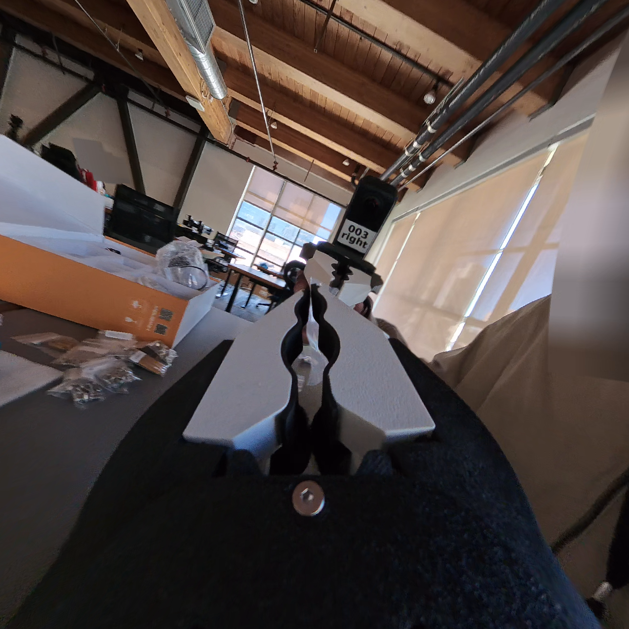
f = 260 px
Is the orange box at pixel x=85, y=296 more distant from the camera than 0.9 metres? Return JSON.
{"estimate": false}
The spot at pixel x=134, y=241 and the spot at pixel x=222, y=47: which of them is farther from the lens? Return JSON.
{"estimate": "spot at pixel x=222, y=47"}
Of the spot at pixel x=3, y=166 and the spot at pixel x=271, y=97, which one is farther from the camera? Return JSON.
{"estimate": "spot at pixel x=271, y=97"}
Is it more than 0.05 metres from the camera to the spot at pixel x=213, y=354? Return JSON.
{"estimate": true}
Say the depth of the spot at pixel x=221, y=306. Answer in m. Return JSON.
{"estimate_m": 3.87}
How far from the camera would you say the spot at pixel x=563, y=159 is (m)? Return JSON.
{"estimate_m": 2.02}
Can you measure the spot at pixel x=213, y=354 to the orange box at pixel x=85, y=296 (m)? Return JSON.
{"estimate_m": 0.41}
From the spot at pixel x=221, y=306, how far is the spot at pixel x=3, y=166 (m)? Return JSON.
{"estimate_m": 3.37}
